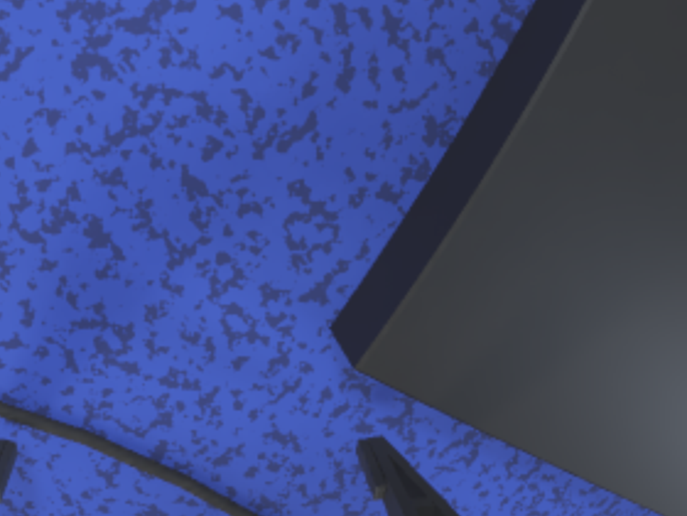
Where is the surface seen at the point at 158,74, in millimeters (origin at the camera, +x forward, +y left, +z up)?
(118, 34, 35)

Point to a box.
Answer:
(651,229)

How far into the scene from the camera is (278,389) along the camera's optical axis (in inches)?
5.88

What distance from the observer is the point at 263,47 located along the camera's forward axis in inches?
4.81

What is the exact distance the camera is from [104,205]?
123 mm

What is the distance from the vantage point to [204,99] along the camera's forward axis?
0.12m

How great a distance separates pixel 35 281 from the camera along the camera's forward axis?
124 mm

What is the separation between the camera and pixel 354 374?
6.05 inches

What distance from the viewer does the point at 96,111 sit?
4.60 inches

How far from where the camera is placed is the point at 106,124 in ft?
0.39

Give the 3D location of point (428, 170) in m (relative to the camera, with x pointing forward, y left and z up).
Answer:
(0.141, -0.018, 0.018)
